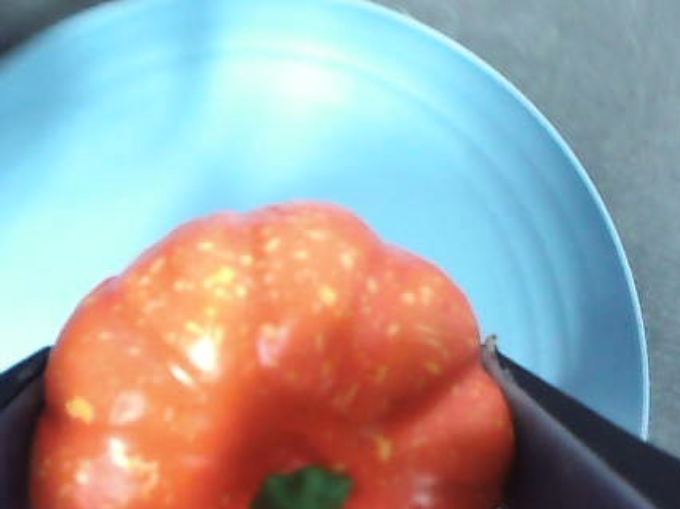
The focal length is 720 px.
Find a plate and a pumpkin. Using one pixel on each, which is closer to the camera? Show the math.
Plate: pixel (224, 118), depth ≈ 21.7 cm
Pumpkin: pixel (272, 406), depth ≈ 9.6 cm
Depths: 9.6 < 21.7
Closer: pumpkin
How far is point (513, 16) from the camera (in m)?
0.240
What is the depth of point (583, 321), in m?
0.204
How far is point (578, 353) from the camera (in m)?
0.204
